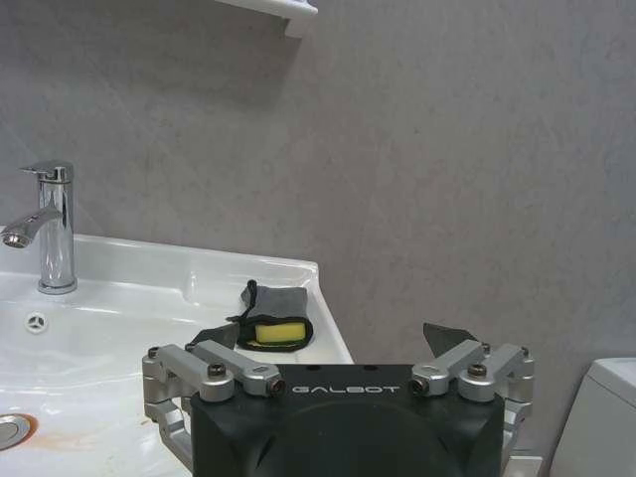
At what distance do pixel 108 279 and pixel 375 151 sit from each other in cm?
49.9

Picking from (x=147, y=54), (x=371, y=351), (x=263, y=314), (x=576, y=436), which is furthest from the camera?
(x=576, y=436)

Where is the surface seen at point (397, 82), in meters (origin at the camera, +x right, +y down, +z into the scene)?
(0.145, -0.272, 0.657)

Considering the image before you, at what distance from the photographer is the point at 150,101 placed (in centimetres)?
60.1

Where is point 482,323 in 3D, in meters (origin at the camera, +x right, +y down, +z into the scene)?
(0.362, 0.174, 0.818)

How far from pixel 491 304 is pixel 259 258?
19.57 inches

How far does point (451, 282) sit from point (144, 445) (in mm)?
600

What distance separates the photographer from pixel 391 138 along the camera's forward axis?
68.2 cm

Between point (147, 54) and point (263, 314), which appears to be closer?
point (263, 314)

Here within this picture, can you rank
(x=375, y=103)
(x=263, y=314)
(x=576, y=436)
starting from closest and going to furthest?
(x=263, y=314), (x=375, y=103), (x=576, y=436)

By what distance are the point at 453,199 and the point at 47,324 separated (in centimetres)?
69.7

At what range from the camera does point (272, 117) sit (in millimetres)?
638

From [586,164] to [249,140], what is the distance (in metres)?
0.66

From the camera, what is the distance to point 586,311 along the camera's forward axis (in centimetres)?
85.6

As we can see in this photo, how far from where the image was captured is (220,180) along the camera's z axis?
0.65 metres

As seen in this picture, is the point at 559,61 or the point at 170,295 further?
the point at 559,61

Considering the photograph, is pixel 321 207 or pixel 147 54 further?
pixel 321 207

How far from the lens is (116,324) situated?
0.56 m

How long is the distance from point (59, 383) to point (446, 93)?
76.0 centimetres

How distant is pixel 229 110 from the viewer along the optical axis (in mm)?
624

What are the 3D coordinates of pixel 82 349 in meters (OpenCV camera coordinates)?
(-0.325, 0.153, 0.545)

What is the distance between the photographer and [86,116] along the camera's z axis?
0.59 metres

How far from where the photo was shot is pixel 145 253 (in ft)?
2.08
